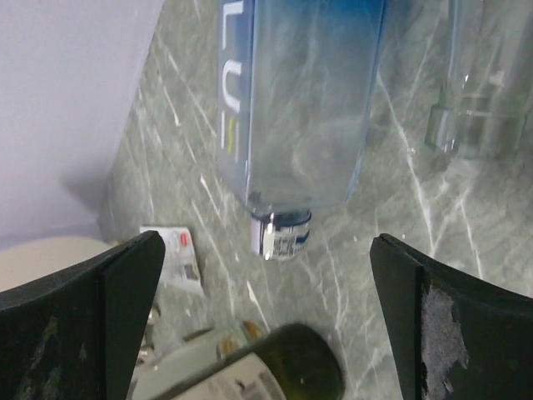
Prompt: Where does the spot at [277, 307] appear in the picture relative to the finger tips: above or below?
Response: The spot at [277, 307] appears below the finger tips in the picture.

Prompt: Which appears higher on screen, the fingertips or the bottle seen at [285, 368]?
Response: The fingertips are higher in the photo.

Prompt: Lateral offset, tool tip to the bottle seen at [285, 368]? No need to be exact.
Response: Looks like 1 centimetre right.

